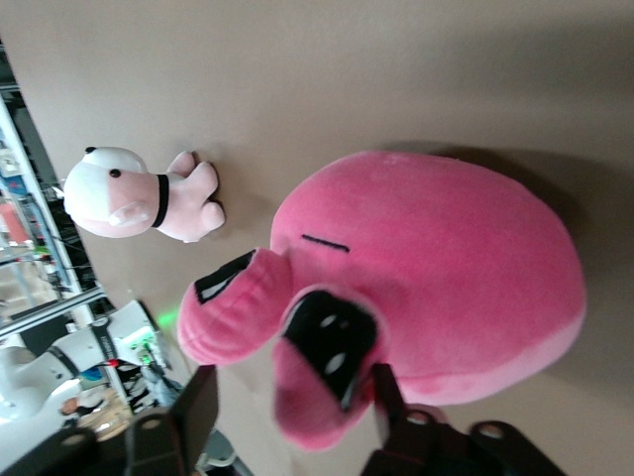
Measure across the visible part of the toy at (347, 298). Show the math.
True span ≈ 18.2 cm
Endpoints: (185, 350), (565, 229)
Span in pixels = √((565 − 185)² + (350 − 229)²) = 399 px
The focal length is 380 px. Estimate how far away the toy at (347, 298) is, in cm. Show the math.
Distance from the camera = focal length × true span / span in pixels = 380 × 18.2 / 399 = 17.3 cm
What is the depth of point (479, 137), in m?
0.24
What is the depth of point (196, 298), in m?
0.16
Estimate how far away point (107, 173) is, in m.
0.44
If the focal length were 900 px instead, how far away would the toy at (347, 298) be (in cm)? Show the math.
Distance from the camera = focal length × true span / span in pixels = 900 × 18.2 / 399 = 41.1 cm
